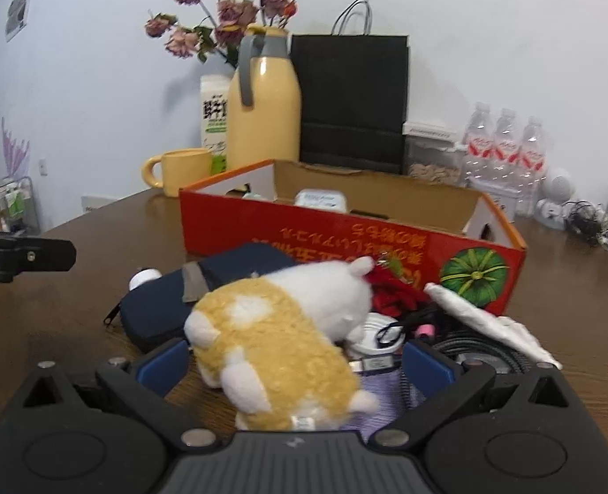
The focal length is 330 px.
the spot at (191, 7) depth estimate (mm)	721
the spot at (442, 130) farther than the spot at (267, 211) by (mm)	240
farther from viewpoint the spot at (416, 89) vs the spot at (429, 317)	spot at (416, 89)
distance from camera to the spot at (410, 11) (mm)	565
distance camera to the spot at (543, 164) (mm)	574
straight-line distance the spot at (543, 164) to the spot at (442, 130) (mm)	293
